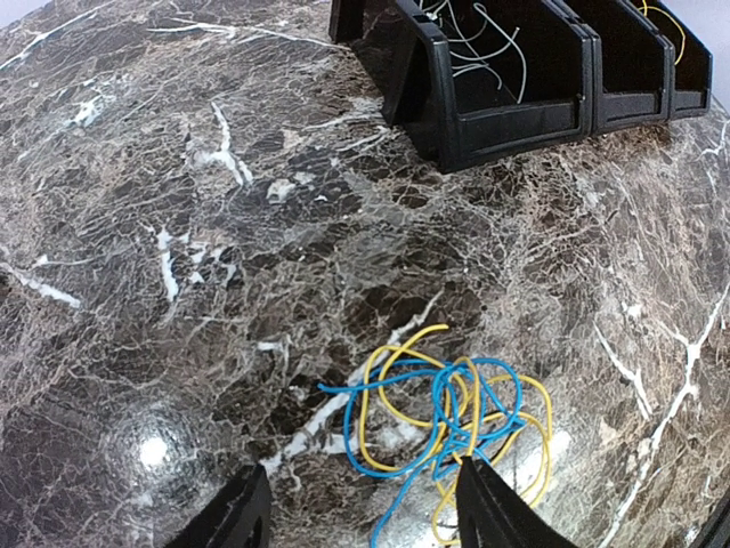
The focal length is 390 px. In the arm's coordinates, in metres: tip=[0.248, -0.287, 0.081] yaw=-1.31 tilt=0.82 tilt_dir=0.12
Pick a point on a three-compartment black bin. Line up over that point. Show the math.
Three-compartment black bin: pixel (485, 80)
Going straight down, the gripper lands at: (339, 461)
Error right in the image ≈ 0.104 m
Error up in the image ≈ 0.241 m
Image right, in the arm's axes = (cos(yaw), sin(yaw)) = (cos(-1.31), sin(-1.31)) = (0.258, -0.966)
Image up, in the arm's axes = (-sin(yaw), cos(yaw)) = (0.966, 0.258)
Move = error right × image right + error up × image up = 0.104 × (0.258, -0.966) + 0.241 × (0.966, 0.258) = (0.260, -0.038) m
New position = tip + move = (0.248, -0.287) + (0.260, -0.038) = (0.508, -0.325) m
Length of the move = √(0.260² + (-0.038)²) = 0.263 m
Lined up before the move (within 0.02 m)? 0.263 ≥ 0.02, so no
